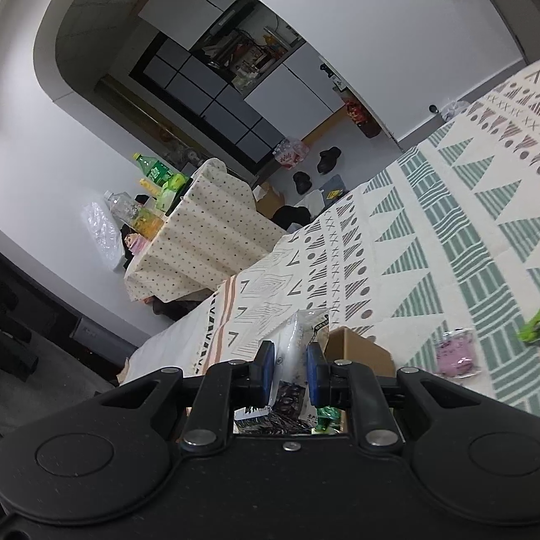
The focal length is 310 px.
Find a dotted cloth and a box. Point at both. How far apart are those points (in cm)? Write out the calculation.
Dotted cloth: at (214, 235), depth ~ 96.9 cm
Box: at (346, 344), depth ~ 28.5 cm
Difference across the image ~ 35.2 cm
Depth difference = 96.9 - 28.5 = 68.4 cm
Total distance = sqrt(difference across the image**2 + depth difference**2) = sqrt(35.2**2 + 68.4**2) = 76.9 cm
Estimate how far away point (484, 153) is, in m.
0.41
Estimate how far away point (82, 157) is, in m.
1.50
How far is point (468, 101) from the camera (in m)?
1.17
